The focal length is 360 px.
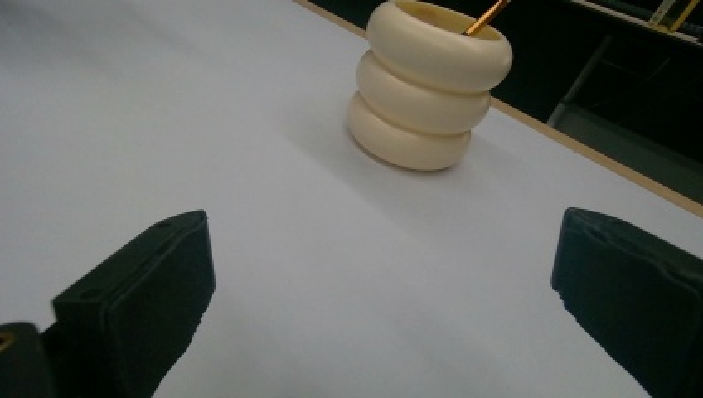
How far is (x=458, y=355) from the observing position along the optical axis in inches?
6.54

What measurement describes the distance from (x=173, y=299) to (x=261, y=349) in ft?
0.28

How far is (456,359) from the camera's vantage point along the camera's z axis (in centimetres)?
16.5

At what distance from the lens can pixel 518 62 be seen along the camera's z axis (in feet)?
5.23

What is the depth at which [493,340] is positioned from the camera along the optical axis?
0.18 metres

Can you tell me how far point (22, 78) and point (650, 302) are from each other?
13.71 inches

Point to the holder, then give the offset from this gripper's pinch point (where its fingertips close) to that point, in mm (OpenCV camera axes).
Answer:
(430, 82), offset (42, -81, 117)

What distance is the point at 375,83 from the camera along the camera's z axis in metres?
0.25

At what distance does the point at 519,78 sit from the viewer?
5.306 feet

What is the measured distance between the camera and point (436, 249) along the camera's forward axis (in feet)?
0.71

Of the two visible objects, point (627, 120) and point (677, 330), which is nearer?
point (677, 330)

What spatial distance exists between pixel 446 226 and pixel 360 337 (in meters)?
0.11

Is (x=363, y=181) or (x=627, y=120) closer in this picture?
(x=363, y=181)

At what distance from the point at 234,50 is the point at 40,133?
20.7cm

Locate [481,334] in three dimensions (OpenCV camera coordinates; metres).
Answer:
(0.065, 0.068, 0.179)

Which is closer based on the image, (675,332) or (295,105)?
(675,332)

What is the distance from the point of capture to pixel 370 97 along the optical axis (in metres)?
0.26

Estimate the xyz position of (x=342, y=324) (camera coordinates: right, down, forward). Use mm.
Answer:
(-4, 57, 164)
